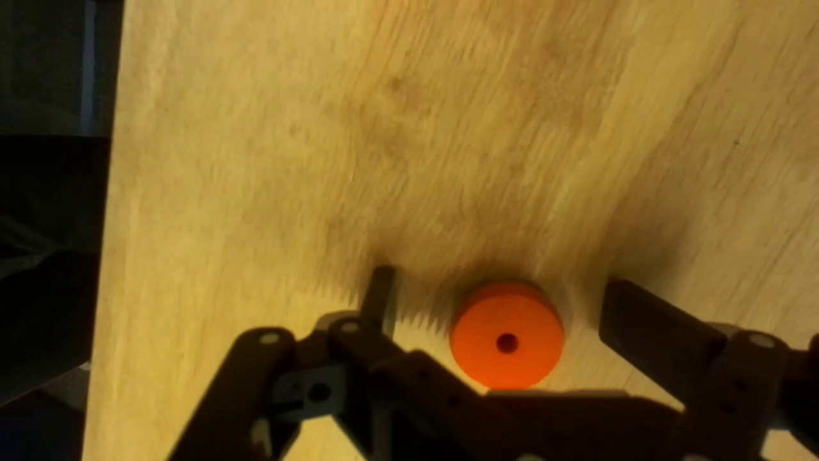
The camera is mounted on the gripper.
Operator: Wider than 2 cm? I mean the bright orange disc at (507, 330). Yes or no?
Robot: Yes.
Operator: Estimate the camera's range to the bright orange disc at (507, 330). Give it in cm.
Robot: 14.8
